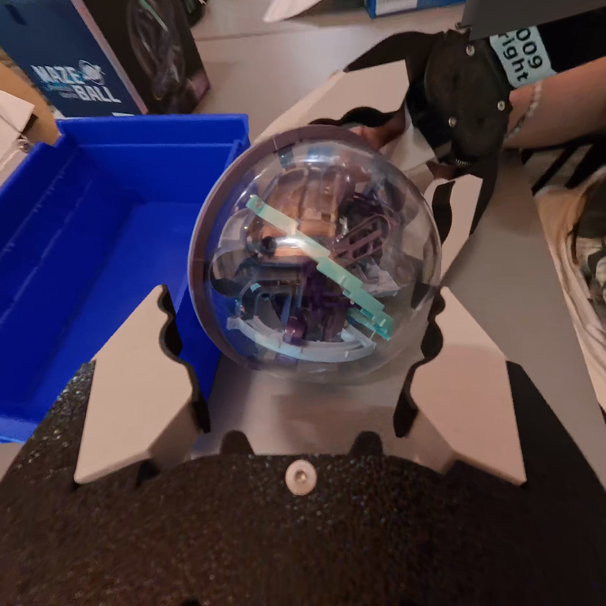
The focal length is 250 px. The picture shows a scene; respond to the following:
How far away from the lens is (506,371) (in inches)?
3.07

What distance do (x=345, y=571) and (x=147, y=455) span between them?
1.80 inches

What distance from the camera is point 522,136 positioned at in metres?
0.274

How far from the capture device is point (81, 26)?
27.3 centimetres

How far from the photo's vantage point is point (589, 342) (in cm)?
27.5

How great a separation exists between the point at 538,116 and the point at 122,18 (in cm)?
47.3

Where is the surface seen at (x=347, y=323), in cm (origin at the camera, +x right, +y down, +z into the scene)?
(2.3, 1.0, 13.1)

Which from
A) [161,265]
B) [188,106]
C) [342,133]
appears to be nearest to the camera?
[342,133]

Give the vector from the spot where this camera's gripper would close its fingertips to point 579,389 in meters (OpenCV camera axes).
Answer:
(0.222, 0.083, 0.051)

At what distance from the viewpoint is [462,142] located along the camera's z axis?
16.8cm

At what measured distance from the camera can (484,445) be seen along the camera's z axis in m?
0.059

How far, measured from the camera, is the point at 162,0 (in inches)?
13.30

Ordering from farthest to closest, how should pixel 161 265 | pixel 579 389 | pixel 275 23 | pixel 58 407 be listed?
pixel 275 23, pixel 161 265, pixel 579 389, pixel 58 407

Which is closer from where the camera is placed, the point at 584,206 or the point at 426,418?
the point at 426,418

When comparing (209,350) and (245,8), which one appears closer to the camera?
(209,350)

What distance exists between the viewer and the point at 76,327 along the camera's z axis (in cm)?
27.8

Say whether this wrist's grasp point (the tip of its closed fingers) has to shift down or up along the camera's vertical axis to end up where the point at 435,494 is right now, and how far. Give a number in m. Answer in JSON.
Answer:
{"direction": "down", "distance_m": 0.050}

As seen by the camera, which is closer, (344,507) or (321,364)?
(344,507)

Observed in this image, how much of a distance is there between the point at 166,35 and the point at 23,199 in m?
0.305

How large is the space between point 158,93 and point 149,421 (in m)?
0.475

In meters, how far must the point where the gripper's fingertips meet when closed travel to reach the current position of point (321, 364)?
0.051

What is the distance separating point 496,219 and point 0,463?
21.33 inches

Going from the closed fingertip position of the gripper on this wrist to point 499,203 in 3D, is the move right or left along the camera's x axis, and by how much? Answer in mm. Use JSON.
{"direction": "right", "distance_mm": 220}

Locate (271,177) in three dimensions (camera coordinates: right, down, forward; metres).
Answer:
(-0.015, -0.061, 0.125)

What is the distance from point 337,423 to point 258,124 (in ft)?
1.406

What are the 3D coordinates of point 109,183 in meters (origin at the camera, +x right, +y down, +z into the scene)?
(-0.241, -0.149, 0.316)

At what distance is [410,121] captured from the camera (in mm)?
176
